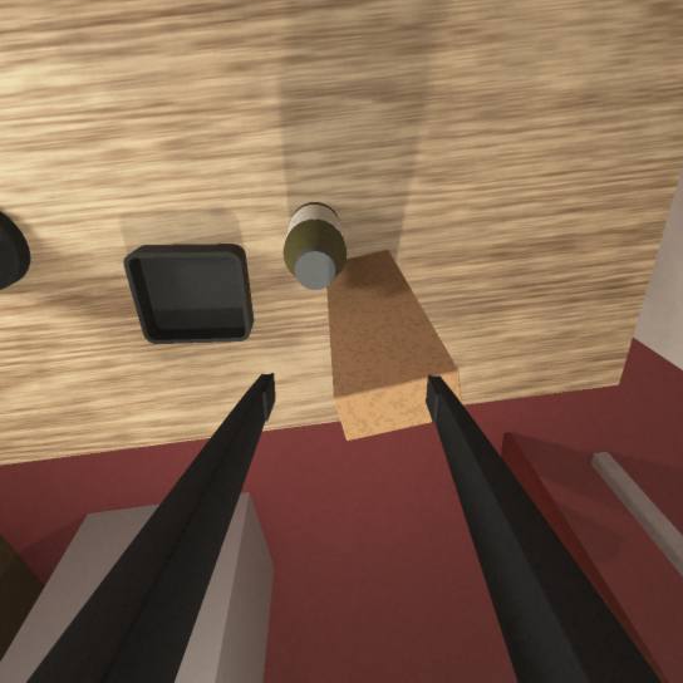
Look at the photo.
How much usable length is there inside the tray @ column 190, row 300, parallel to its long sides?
~10.3 cm
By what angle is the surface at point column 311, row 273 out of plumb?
~90 deg
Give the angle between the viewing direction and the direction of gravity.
~30 deg
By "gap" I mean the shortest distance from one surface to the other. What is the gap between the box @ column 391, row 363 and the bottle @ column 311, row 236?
~1.4 cm
